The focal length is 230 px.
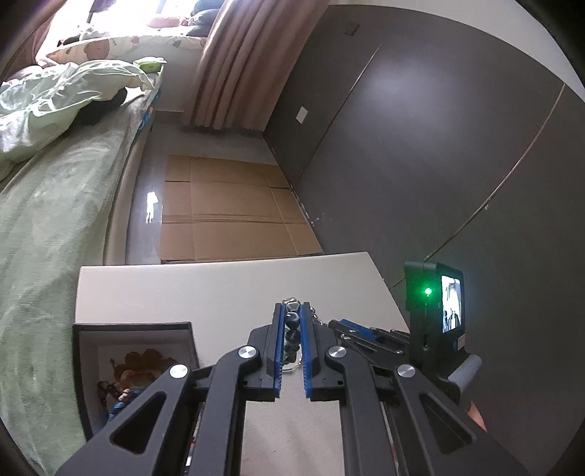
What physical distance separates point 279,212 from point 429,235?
0.704 metres

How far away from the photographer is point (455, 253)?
529 mm

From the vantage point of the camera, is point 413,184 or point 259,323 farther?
point 413,184

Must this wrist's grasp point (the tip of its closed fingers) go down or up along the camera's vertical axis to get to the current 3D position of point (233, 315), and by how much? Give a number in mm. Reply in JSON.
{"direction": "down", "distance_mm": 36}

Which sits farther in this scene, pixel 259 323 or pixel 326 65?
pixel 326 65

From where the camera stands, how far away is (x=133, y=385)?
12.2 centimetres

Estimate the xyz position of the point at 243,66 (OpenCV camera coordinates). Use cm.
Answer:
(-29.7, -112.4, 100.3)

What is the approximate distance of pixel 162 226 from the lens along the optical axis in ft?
2.510

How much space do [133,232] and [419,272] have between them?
884 millimetres

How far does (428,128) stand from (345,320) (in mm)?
679

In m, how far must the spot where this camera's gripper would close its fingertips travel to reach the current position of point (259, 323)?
0.124

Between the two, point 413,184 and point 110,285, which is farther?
point 413,184

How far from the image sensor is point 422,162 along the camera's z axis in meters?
0.599

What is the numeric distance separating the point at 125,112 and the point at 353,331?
2.396 feet

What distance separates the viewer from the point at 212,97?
1.093 m

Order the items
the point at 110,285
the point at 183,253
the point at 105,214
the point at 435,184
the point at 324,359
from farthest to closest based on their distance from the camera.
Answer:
the point at 183,253 → the point at 435,184 → the point at 105,214 → the point at 110,285 → the point at 324,359

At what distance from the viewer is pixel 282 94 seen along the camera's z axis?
129.1cm

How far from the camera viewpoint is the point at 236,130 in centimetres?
146.5

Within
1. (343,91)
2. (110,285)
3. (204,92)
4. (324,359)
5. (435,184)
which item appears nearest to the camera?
(324,359)

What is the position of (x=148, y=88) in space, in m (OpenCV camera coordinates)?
(-0.429, -0.484, 0.434)

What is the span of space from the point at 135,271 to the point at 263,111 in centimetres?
151.4

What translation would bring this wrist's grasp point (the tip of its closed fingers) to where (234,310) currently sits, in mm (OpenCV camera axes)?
(-63, 31, 106)

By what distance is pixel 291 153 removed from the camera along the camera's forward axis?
1.245 metres

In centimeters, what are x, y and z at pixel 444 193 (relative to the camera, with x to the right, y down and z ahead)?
(45.7, -17.2, 54.5)

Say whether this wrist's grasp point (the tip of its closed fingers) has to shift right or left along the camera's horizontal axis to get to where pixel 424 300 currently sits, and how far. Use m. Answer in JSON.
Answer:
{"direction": "right", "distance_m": 0.096}

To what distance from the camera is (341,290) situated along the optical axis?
319 millimetres

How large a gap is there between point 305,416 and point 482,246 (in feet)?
1.972
